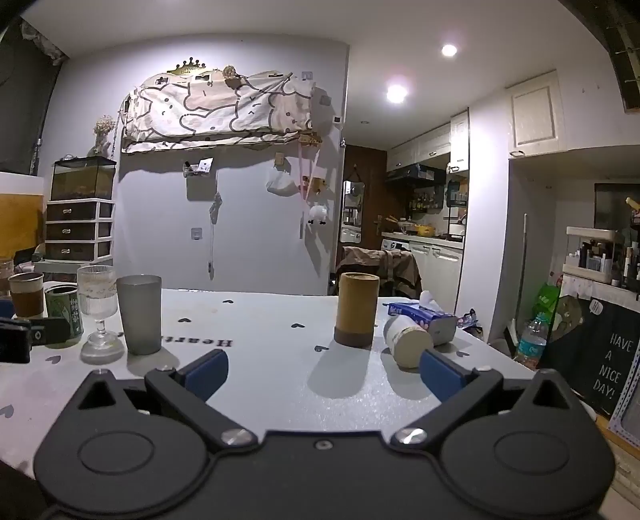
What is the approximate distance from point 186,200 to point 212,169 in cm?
18.7

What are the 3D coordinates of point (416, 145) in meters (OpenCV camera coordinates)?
(0.918, -1.363, 2.741)

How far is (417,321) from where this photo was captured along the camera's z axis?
0.513 meters

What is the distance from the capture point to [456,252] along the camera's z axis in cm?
208.2

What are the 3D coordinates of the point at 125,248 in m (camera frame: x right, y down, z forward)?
(-0.996, -0.145, 1.222)

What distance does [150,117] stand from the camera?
3.583ft

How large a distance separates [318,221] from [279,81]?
0.732m

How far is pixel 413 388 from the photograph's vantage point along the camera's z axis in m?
0.369

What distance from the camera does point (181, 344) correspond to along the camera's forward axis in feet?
1.430

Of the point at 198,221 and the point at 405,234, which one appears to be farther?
the point at 405,234

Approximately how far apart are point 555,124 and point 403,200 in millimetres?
2588

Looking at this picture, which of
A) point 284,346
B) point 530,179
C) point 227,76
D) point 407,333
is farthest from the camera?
point 530,179

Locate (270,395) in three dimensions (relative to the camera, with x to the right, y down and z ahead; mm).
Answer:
(-68, 141, 335)

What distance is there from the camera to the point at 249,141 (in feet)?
4.018

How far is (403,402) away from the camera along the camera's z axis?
0.335 metres

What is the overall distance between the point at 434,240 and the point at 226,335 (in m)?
2.262

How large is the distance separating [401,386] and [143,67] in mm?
1779

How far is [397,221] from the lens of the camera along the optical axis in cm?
342.2

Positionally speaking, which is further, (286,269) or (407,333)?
(286,269)

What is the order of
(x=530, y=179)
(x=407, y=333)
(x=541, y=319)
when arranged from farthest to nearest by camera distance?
(x=530, y=179) > (x=541, y=319) > (x=407, y=333)

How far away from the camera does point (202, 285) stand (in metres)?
1.339

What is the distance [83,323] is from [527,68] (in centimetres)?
211.1

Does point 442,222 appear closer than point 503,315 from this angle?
No
